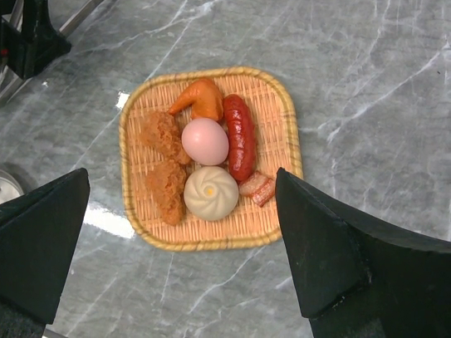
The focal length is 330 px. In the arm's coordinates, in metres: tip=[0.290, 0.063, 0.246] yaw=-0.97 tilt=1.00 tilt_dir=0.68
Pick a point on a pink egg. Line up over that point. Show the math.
Pink egg: at (203, 141)
Spot straight below the gripper: (211, 176)
Error right in the image ≈ -0.008 m
Error up in the image ≈ 0.036 m
Image right, in the arm's axes = (cos(yaw), sin(yaw)) = (cos(-0.97), sin(-0.97)) = (0.565, -0.825)
Image up, in the arm's axes = (-sin(yaw), cos(yaw)) = (0.825, 0.565)
Move = error right × image right + error up × image up = -0.008 × (0.565, -0.825) + 0.036 × (0.825, 0.565) = (0.025, 0.027) m
New position = tip + move = (0.290, 0.063) + (0.025, 0.027) = (0.315, 0.090) m
Length of the move = √(0.025² + 0.027²) = 0.037 m
Lined up already (within 0.02 m)? 0.037 ≥ 0.02, so no
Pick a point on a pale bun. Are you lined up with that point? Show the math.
Pale bun: at (210, 193)
Spot straight below the gripper: (211, 176)
Error right in the image ≈ -0.001 m
Error up in the image ≈ -0.017 m
Image right, in the arm's axes = (cos(yaw), sin(yaw)) = (cos(-0.97), sin(-0.97)) = (0.565, -0.825)
Image up, in the arm's axes = (-sin(yaw), cos(yaw)) = (0.825, 0.565)
Move = error right × image right + error up × image up = -0.001 × (0.565, -0.825) + (-0.017) × (0.825, 0.565) = (-0.015, -0.009) m
New position = tip + move = (0.290, 0.063) + (-0.015, -0.009) = (0.275, 0.054) m
Length of the move = √((-0.015)² + (-0.009)²) = 0.017 m
Lined up (within 0.02 m)? 0.017 < 0.02, so yes
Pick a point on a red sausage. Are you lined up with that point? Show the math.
Red sausage: at (240, 137)
Spot straight below the gripper: (211, 176)
Error right in the image ≈ 0.030 m
Error up in the image ≈ 0.042 m
Image right, in the arm's axes = (cos(yaw), sin(yaw)) = (cos(-0.97), sin(-0.97)) = (0.565, -0.825)
Image up, in the arm's axes = (-sin(yaw), cos(yaw)) = (0.825, 0.565)
Move = error right × image right + error up × image up = 0.030 × (0.565, -0.825) + 0.042 × (0.825, 0.565) = (0.052, -0.001) m
New position = tip + move = (0.290, 0.063) + (0.052, -0.001) = (0.342, 0.062) m
Length of the move = √(0.052² + (-0.001)²) = 0.052 m
Lined up (within 0.02 m)? 0.052 ≥ 0.02, so no
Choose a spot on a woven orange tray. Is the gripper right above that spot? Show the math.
Woven orange tray: at (276, 98)
Spot straight below the gripper: (211, 176)
Error right in the image ≈ 0.072 m
Error up in the image ≈ 0.087 m
Image right, in the arm's axes = (cos(yaw), sin(yaw)) = (cos(-0.97), sin(-0.97)) = (0.565, -0.825)
Image up, in the arm's axes = (-sin(yaw), cos(yaw)) = (0.825, 0.565)
Move = error right × image right + error up × image up = 0.072 × (0.565, -0.825) + 0.087 × (0.825, 0.565) = (0.112, -0.010) m
New position = tip + move = (0.290, 0.063) + (0.112, -0.010) = (0.402, 0.053) m
Length of the move = √(0.112² + (-0.010)²) = 0.112 m
Lined up (within 0.02 m)? 0.112 ≥ 0.02, so no
